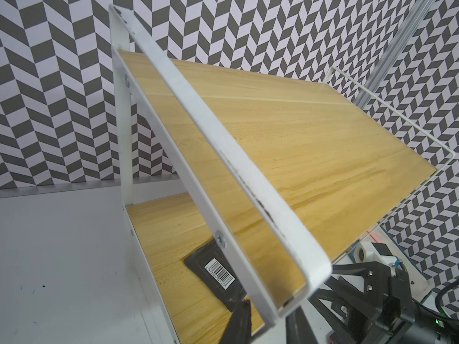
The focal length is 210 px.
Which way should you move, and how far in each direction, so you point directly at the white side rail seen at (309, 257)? Right: 0.7 inches, up: 1.4 inches.
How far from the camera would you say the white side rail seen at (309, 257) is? 2.8 inches.
